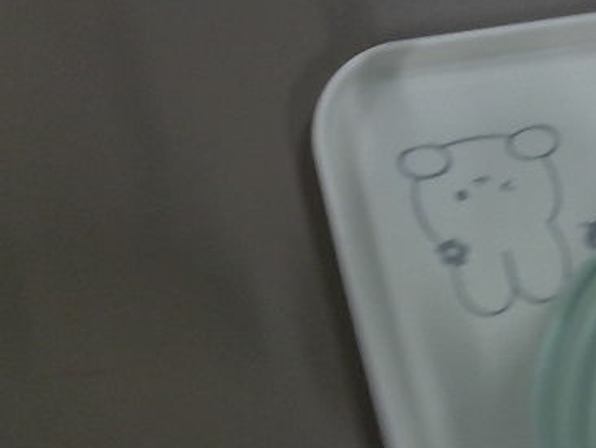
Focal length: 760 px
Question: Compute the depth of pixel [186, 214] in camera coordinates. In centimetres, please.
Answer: around 26.3 centimetres

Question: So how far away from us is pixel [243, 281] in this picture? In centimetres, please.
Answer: around 26.2 centimetres

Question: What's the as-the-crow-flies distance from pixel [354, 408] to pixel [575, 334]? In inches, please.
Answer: around 3.1 inches

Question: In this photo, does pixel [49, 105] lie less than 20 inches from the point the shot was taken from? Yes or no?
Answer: yes

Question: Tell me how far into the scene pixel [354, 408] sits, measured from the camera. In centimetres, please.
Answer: around 25.9 centimetres

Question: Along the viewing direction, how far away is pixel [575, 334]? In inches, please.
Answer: around 8.7 inches

